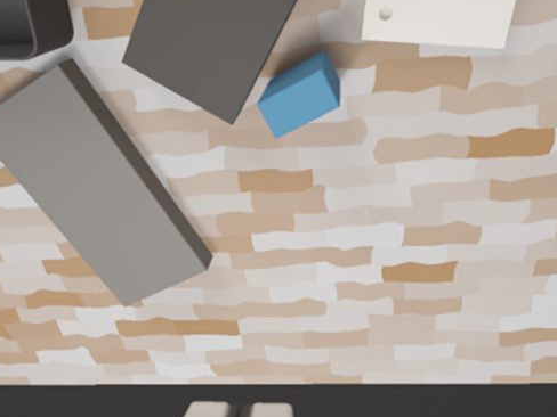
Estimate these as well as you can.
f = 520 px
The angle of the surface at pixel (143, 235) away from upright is 90°.
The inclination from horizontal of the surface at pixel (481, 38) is 0°.
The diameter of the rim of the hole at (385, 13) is 0.010 m.
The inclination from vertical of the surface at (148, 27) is 90°.
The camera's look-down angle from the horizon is 63°.
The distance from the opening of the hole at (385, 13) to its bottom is 0.007 m.
